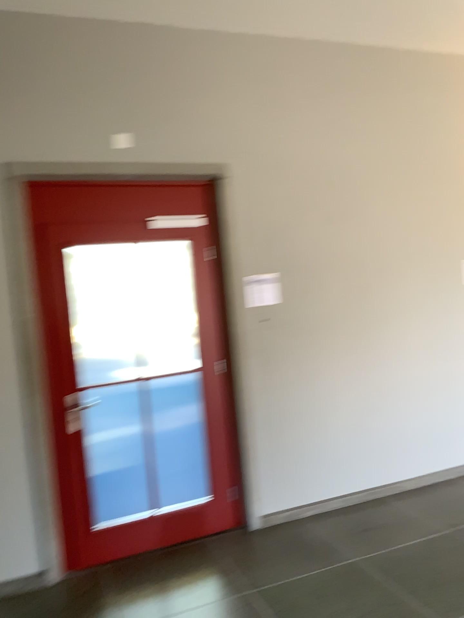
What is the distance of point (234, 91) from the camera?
349 centimetres

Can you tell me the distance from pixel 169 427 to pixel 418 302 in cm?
210

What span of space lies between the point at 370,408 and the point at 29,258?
2.58 m

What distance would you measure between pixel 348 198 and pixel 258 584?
8.51 feet

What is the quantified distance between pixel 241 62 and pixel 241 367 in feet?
6.77

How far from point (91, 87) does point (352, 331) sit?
7.89 feet

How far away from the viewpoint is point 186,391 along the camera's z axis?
3.42m

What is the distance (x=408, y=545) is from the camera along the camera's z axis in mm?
3035

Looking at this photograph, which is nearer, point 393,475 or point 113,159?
point 113,159

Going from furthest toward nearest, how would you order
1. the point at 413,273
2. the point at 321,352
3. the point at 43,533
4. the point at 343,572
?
the point at 413,273 → the point at 321,352 → the point at 43,533 → the point at 343,572

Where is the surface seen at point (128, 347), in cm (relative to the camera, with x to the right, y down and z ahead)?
(-65, 29, 329)

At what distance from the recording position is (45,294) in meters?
3.07

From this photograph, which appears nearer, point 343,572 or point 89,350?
point 343,572

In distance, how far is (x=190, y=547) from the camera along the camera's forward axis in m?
3.24

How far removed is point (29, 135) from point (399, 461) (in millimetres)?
3411

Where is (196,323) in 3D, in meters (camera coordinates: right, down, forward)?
(-0.23, 0.14, 3.45)

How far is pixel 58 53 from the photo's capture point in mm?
3090

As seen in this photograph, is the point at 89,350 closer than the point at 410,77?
Yes

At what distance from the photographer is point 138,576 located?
116 inches

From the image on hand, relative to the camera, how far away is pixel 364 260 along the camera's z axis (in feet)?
12.6

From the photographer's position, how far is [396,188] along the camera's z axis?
12.9ft

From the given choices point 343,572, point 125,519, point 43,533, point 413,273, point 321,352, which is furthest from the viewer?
point 413,273

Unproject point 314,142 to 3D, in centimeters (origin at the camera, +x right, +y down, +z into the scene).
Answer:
(60, -114, 370)
